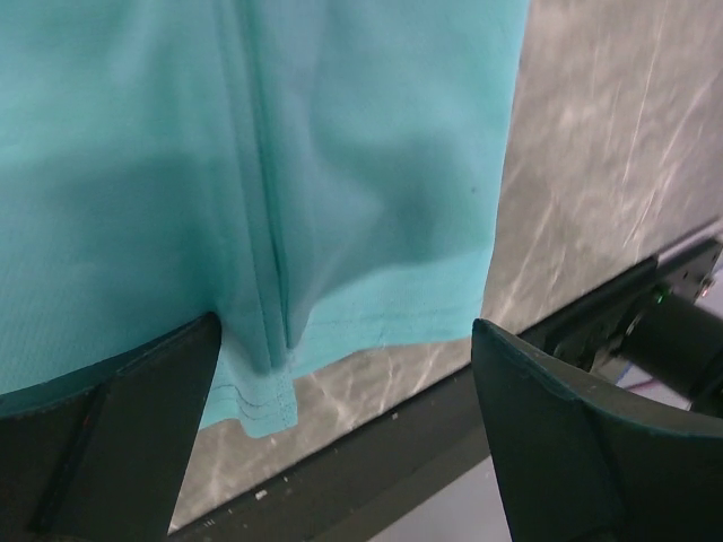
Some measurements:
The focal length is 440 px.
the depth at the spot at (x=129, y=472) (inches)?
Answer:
3.7
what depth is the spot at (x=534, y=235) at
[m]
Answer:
0.226
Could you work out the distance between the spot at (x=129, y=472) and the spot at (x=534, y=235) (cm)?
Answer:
20.2
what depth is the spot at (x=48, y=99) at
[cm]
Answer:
10.2
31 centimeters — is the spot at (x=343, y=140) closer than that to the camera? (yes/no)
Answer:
yes
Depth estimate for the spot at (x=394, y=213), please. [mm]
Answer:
163
